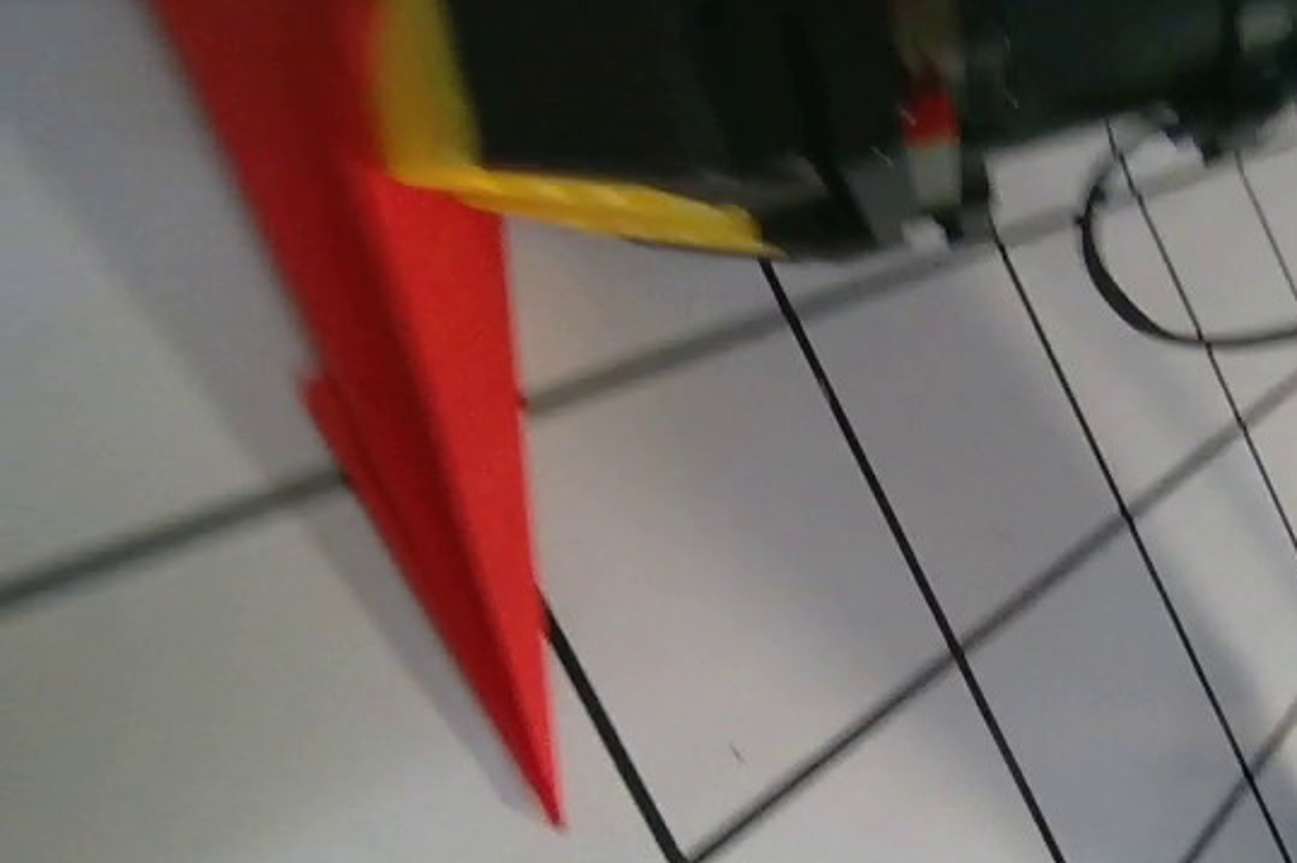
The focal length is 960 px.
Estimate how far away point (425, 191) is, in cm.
17.7
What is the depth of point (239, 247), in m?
0.174
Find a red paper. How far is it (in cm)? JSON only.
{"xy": [447, 403], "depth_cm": 17.3}
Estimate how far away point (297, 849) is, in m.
0.158
